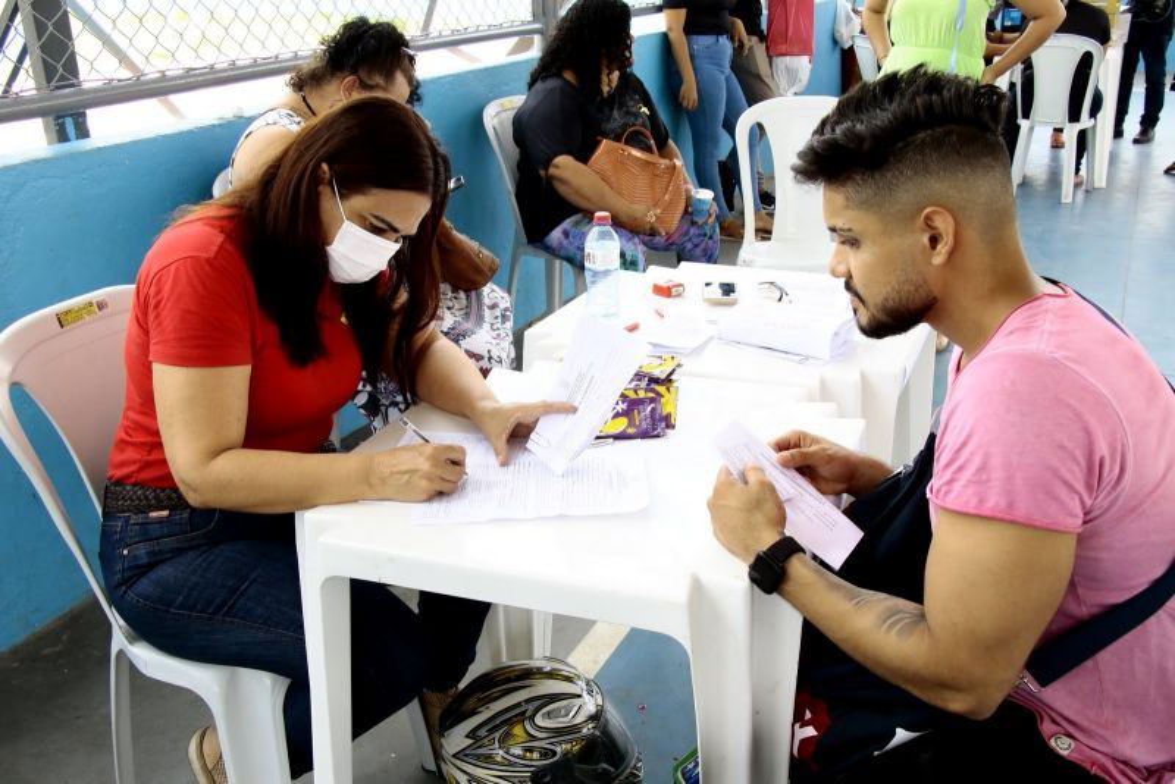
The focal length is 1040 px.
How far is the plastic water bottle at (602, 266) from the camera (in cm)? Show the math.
Edges: (602, 212), (602, 317)
Physical size ≈ 31.6 cm
Size in pixels = 317 - 212 = 105 px
Distance = focal length · physical size / size in pixels = 1040 · 31.6 / 105 = 313.0 cm
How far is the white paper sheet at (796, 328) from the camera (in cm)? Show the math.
Edges: (724, 314), (854, 343)
Physical size ≈ 27.0 cm
Size in pixels = √((854 - 724)² + (343 - 314)²) = 133 px
Distance = focal length · physical size / size in pixels = 1040 · 27.0 / 133 = 211.1 cm
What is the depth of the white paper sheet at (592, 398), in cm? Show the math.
Edges: (621, 326), (542, 463)
Physical size ≈ 23.6 cm
Size in pixels = √((621 - 542)² + (463 - 326)²) = 158 px
Distance = focal length · physical size / size in pixels = 1040 · 23.6 / 158 = 155.3 cm
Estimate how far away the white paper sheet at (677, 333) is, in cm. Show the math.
Edges: (641, 334), (714, 334)
Physical size ≈ 15.1 cm
Size in pixels = 714 - 641 = 73 px
Distance = focal length · physical size / size in pixels = 1040 · 15.1 / 73 = 215.1 cm
